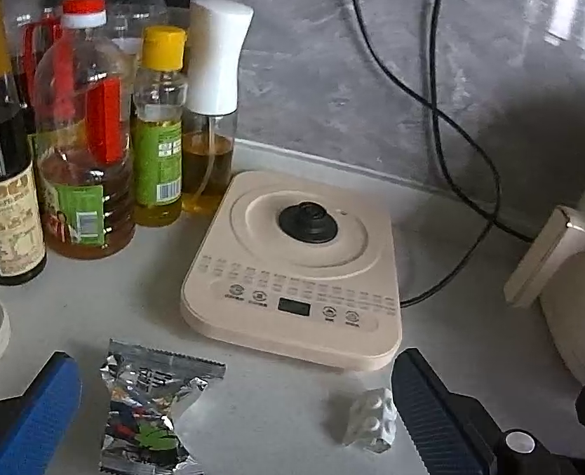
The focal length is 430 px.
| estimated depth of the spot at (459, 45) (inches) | 15.0 |
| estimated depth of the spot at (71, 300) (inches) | 12.1 |
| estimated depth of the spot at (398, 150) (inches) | 18.0 |
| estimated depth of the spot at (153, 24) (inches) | 12.9 |
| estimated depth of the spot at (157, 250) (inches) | 14.9 |
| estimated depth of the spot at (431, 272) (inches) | 17.2 |
